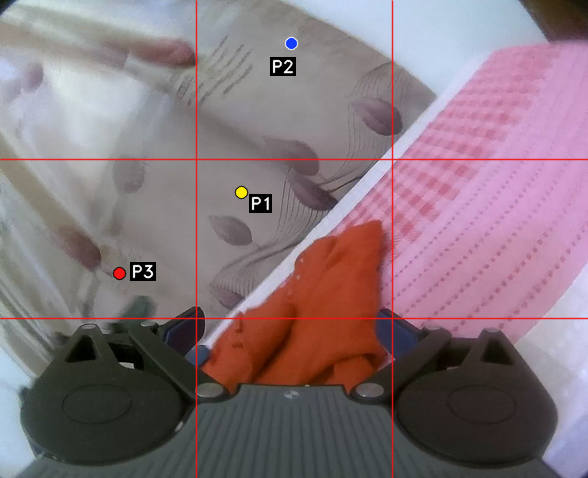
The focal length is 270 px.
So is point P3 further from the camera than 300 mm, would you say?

Yes.

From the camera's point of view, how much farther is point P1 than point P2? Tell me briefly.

Around 135 mm deeper.

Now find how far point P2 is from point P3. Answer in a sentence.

I get 573 mm.

